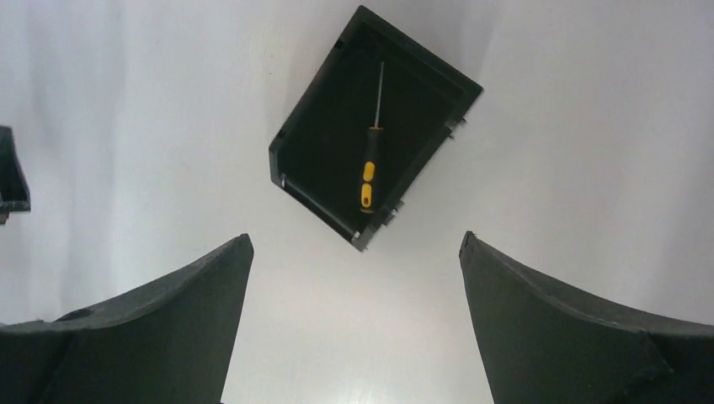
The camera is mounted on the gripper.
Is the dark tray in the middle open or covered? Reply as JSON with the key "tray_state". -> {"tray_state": "open"}
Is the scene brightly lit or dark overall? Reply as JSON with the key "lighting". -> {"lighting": "brightly lit"}
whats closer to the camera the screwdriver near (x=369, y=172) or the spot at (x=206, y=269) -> the spot at (x=206, y=269)
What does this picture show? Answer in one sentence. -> A black and yellow screwdriver lies in a black tray on a white surface, with two dark gripper fingers at the bottom of the view.
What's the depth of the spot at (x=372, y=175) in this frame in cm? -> 33.9 centimeters
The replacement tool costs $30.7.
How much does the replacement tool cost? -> $30.7
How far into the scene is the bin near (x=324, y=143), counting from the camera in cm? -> 35.8 centimeters
